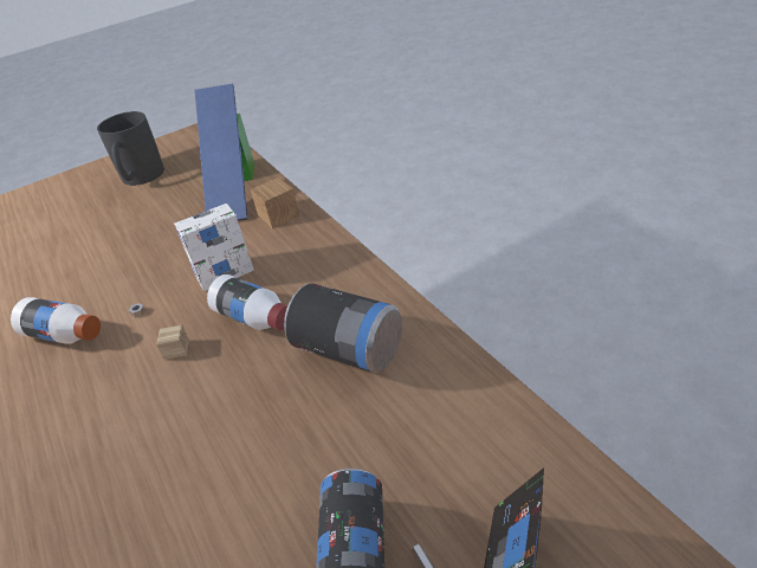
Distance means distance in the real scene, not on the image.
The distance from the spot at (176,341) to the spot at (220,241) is 146 mm.
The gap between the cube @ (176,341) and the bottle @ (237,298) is 41 mm.
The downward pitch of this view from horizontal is 39 degrees.
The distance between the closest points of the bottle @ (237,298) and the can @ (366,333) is 25 mm.
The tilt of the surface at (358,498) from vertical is 67 degrees.
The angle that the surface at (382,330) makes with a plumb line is 1 degree.
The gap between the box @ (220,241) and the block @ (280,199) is 71 mm.
